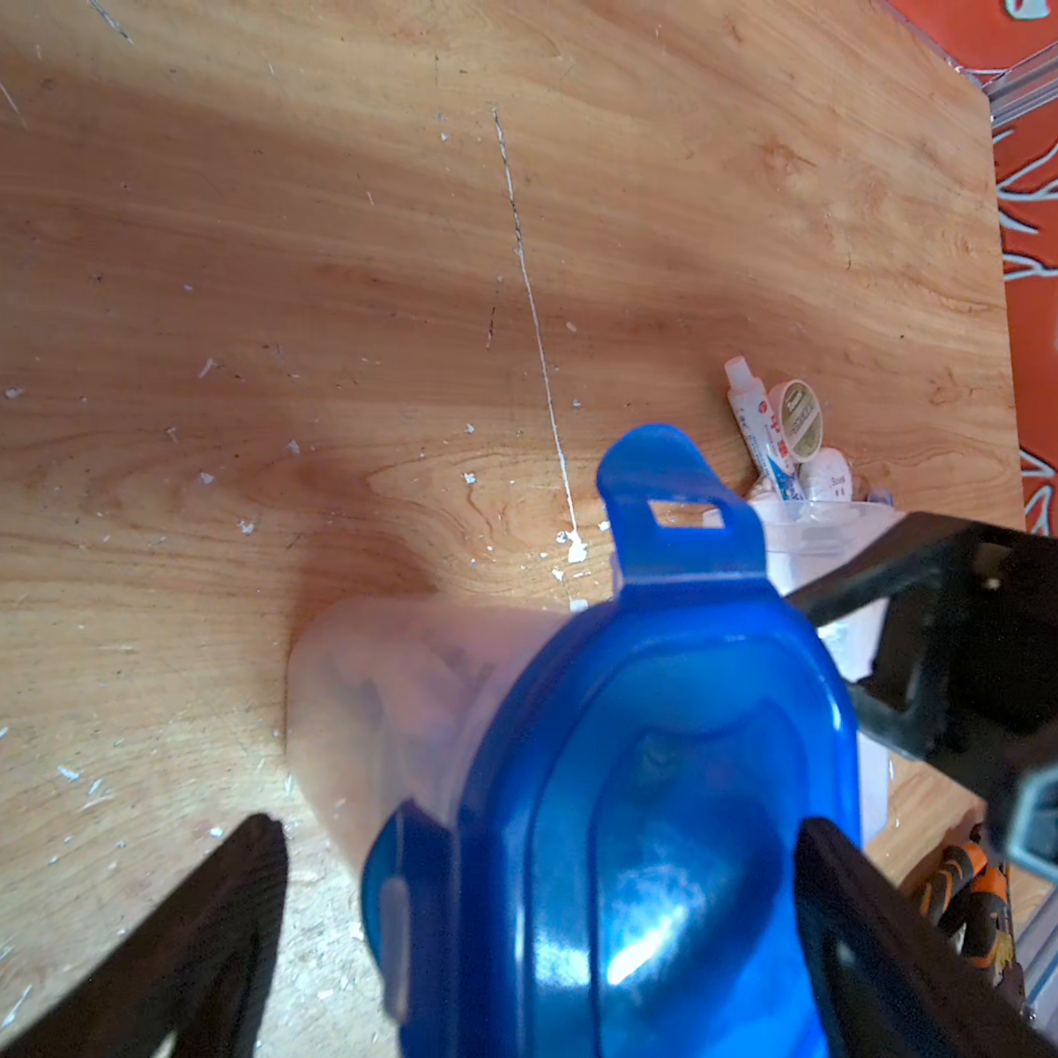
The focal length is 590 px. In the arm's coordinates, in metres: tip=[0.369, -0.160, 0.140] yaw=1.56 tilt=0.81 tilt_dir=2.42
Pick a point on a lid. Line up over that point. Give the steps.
Lid: at (652, 824)
Going straight down, the gripper lands at: (548, 847)
Error right in the picture ≈ 0.006 m
Error up in the picture ≈ 0.008 m
Picture right, in the arm's axes = (cos(yaw), sin(yaw)) = (cos(1.56), sin(1.56)) = (0.011, 1.000)
Picture up, in the arm's axes = (-sin(yaw), cos(yaw)) = (-1.000, 0.011)
Move = error right * picture right + error up * picture up = 0.006 * (0.011, 1.000) + 0.008 * (-1.000, 0.011) = (-0.008, 0.006) m
Goal = tip + move = (0.369, -0.160) + (-0.008, 0.006) = (0.361, -0.154) m
Length of the move = sqrt((-0.008)^2 + 0.006^2) = 0.010 m
Lined up already (within 0.02 m)? 0.010 < 0.02, so yes
